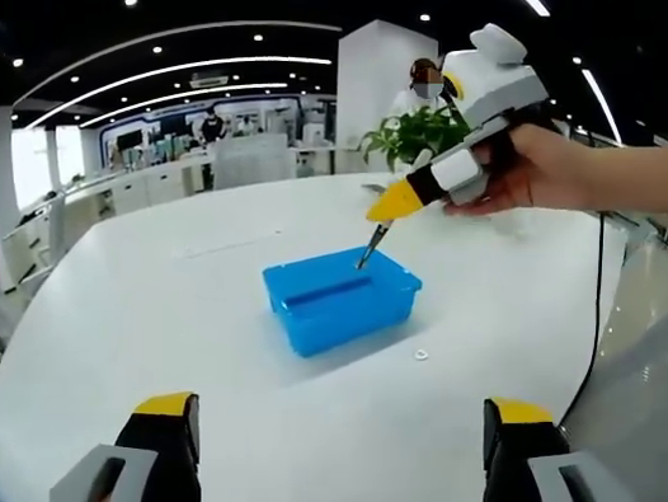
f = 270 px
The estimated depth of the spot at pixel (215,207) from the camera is 78.9 cm.
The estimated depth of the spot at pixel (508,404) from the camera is 7.7 cm.
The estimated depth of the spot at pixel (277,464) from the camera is 16.5 cm.
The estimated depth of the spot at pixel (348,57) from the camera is 286.1 cm.
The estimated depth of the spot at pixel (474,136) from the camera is 16.1 cm.
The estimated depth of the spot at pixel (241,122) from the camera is 459.5 cm.
